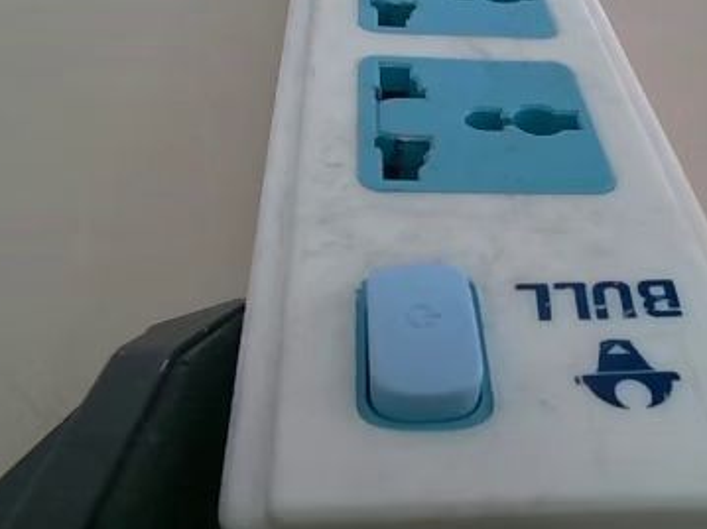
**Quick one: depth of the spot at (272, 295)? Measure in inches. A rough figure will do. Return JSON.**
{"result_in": 3}

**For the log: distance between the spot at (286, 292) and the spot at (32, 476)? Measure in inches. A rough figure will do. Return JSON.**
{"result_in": 1}

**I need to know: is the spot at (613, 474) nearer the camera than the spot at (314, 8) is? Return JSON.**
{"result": true}

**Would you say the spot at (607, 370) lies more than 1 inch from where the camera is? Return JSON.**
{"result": true}

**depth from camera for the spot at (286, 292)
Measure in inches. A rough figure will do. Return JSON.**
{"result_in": 3}

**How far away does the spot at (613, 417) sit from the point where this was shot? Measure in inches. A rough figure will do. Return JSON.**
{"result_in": 3}

